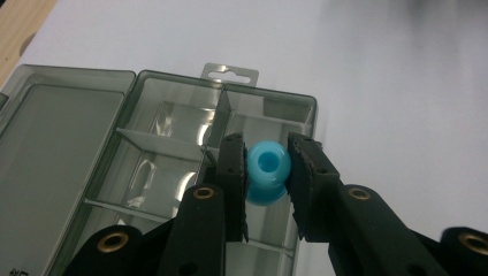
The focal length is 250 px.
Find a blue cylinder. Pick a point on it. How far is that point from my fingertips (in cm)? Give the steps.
Where the fingertips would meet: pixel (265, 154), depth ≈ 11.4 cm
Blue cylinder: pixel (268, 156), depth ≈ 10.1 cm
Ahead = object depth - fingertip depth = 10.1 - 11.4 = -1.3 cm
Right of the fingertips ≈ 0.0 cm
Down from the fingertips ≈ 0.0 cm
Total distance = √(ahead² + right² + down²) = √((-1.3)² + 0.0² + 0.0²) = 1.3 cm
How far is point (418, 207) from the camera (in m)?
0.18
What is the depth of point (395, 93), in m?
0.21
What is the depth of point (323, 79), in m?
0.22
